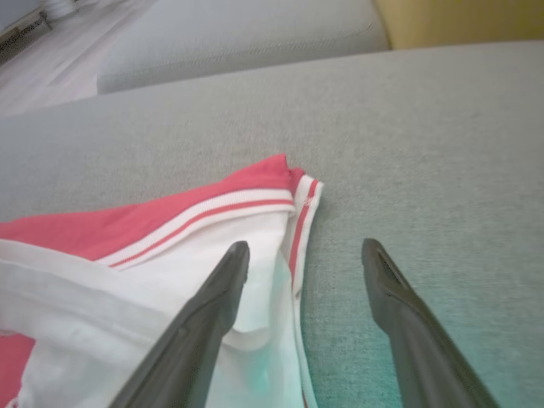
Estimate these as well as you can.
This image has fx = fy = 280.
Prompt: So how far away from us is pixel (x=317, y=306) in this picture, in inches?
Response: 5

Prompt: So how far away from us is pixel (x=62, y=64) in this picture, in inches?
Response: 72

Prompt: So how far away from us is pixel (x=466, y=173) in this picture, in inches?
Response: 6

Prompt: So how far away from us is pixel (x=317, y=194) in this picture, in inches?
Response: 6

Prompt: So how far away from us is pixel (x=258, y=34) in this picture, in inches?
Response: 19

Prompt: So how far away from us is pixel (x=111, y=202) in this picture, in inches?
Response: 8

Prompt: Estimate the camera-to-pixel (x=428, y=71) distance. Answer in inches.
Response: 10

